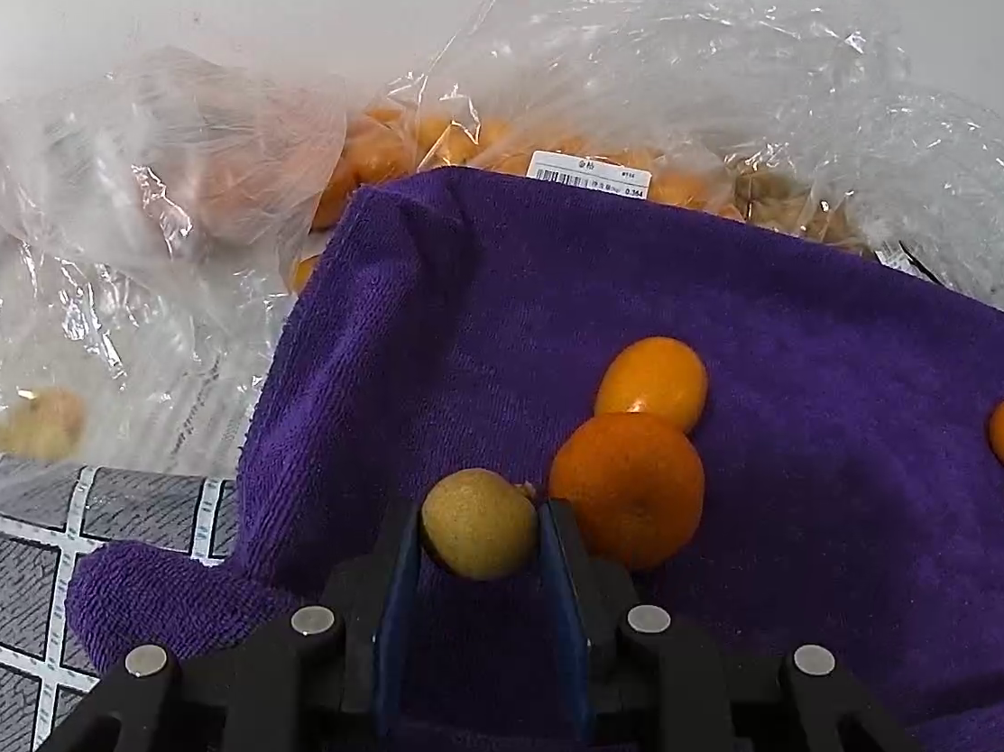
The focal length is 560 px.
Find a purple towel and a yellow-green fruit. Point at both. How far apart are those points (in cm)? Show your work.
Purple towel: at (468, 307), depth ≈ 20.1 cm
Yellow-green fruit: at (478, 522), depth ≈ 10.9 cm
Difference in the image plane ≈ 5.4 cm
Depth difference = 20.1 - 10.9 = 9.2 cm
Distance = √(difference in the image plane² + depth difference²) = √(5.4² + 9.2²) = 10.7 cm
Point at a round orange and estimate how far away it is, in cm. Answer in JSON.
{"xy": [629, 473], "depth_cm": 12.1}
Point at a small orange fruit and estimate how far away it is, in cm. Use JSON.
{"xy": [658, 376], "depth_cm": 15.2}
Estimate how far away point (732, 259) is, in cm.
21.6
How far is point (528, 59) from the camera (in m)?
0.246
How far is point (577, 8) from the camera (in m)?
0.229
